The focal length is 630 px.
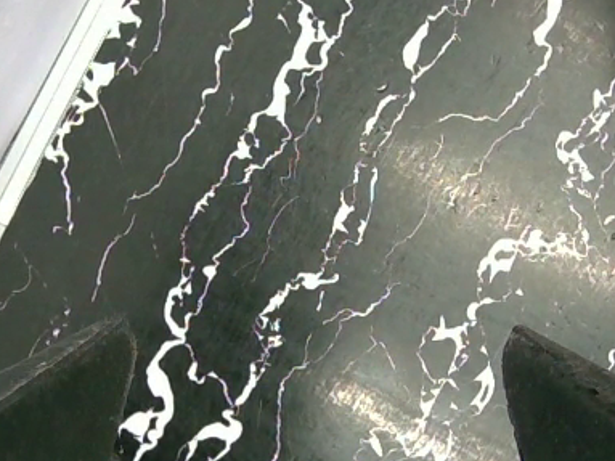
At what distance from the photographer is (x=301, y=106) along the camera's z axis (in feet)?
1.138

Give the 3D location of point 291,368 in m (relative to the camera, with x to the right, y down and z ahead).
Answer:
(-0.009, 0.078, 0.353)

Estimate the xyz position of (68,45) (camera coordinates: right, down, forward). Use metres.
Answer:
(-0.130, -0.100, 0.346)

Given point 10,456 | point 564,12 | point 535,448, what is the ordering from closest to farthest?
point 10,456
point 535,448
point 564,12

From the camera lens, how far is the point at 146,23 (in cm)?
34.5

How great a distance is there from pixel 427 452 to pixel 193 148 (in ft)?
0.710

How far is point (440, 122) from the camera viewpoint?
0.347 metres

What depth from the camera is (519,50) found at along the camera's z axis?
34.6cm

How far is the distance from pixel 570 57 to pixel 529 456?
280 mm

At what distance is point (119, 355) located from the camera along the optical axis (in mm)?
142

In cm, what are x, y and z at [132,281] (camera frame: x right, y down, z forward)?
(-9.7, 2.9, 35.1)

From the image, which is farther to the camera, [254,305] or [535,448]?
[254,305]

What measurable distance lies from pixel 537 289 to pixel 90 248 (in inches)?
9.87

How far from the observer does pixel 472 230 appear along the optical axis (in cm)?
35.0

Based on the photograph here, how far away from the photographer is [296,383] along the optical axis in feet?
1.160

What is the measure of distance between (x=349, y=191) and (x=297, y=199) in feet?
0.094

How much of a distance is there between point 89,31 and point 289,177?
0.440 ft

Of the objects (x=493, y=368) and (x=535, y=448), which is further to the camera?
(x=493, y=368)

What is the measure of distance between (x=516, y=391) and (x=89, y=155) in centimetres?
28.0

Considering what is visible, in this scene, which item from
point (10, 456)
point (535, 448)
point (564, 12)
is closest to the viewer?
point (10, 456)

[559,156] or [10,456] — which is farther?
[559,156]

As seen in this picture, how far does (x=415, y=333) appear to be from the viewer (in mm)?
352

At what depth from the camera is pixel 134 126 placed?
13.67 inches
